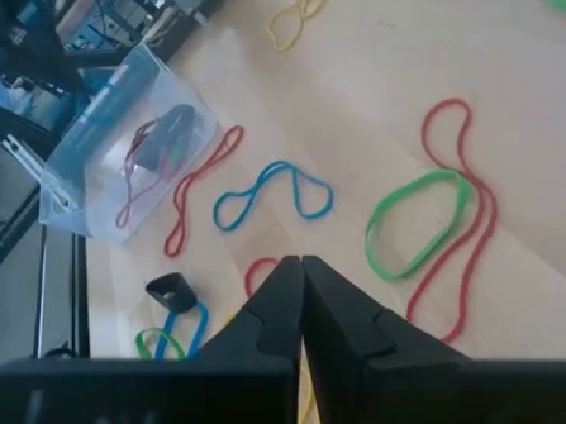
(1) Estimate how far from the lens the point at 421,31 is.
[A] 29.8 centimetres
[B] 14.0 centimetres
Solution: [A]
(2) Work out which of the point at 312,166 and the point at 105,166 is closer to the camera.
[A] the point at 312,166
[B] the point at 105,166
Solution: [A]
(3) Quick one: depth of the point at 541,8?
[A] 48.9 centimetres
[B] 98.6 centimetres
[C] 12.1 centimetres
[D] 24.3 centimetres
Solution: [D]
(4) Could you estimate how far the point at 337,103 is from the camera?
[A] 32.0 centimetres
[B] 19.2 centimetres
Solution: [A]
(5) Find the depth of the point at 57,80.
[A] 69.8 centimetres
[B] 38.6 centimetres
Solution: [B]
(6) Taking depth into account, what's the distance between the point at 337,103 and the point at 312,166?
[A] 11.8 centimetres
[B] 5.7 centimetres
Solution: [B]
